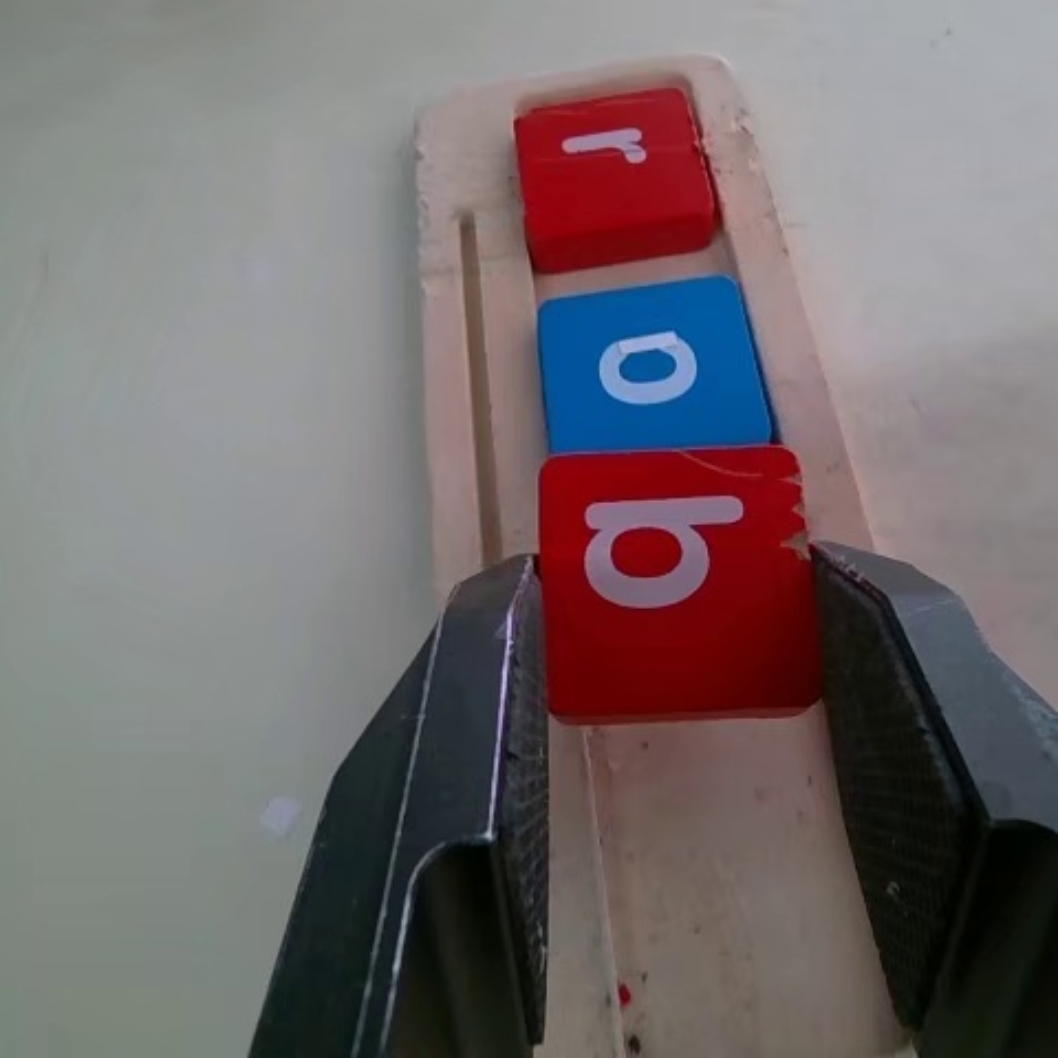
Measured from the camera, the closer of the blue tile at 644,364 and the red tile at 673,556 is the red tile.
